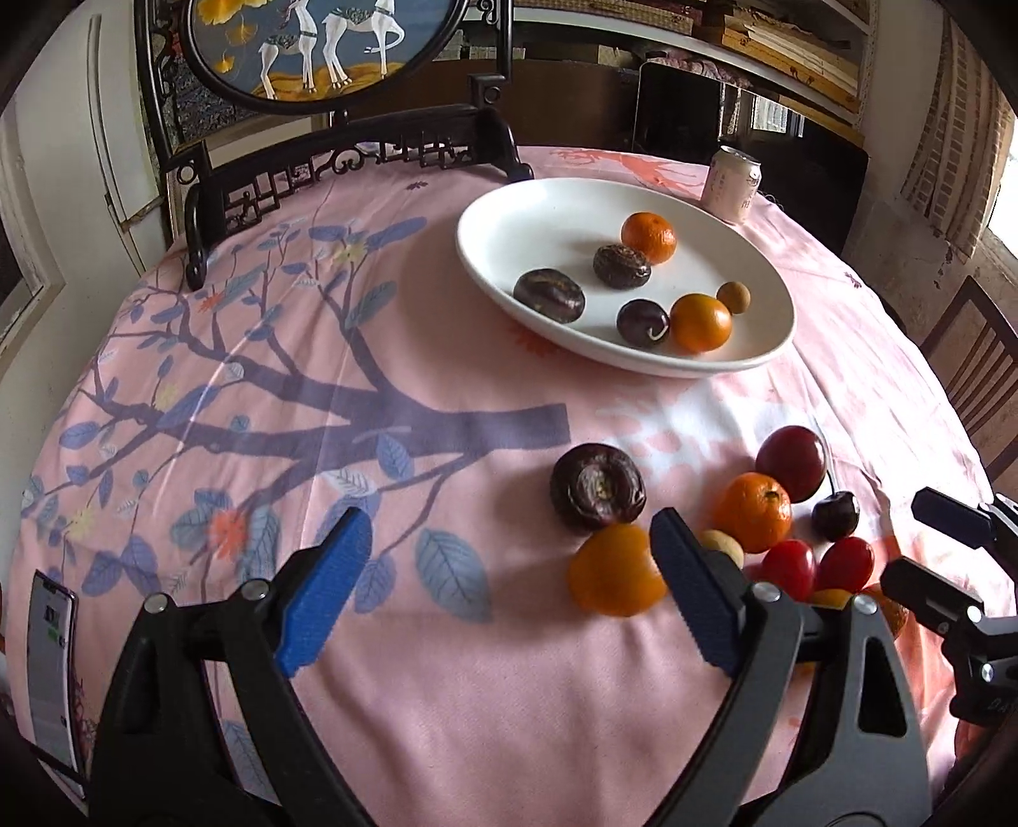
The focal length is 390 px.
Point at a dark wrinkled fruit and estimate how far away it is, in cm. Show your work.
Location: (546, 291)
Edge pixels: (520, 277), (583, 309)
Span in the image = √((583 - 520)² + (309 - 277)²) = 71 px
Actual span ≈ 4.0 cm
Distance from the camera = focal length × actual span / span in the image = 390 × 4.0 / 71 = 22.0 cm
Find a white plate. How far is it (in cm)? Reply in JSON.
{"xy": [553, 222], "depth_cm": 31.2}
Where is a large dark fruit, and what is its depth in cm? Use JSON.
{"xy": [599, 489], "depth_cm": 15.3}
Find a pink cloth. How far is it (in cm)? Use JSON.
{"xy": [337, 366], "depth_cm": 21.2}
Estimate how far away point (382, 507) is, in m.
0.16
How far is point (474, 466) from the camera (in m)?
0.18
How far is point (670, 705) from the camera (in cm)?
10.9
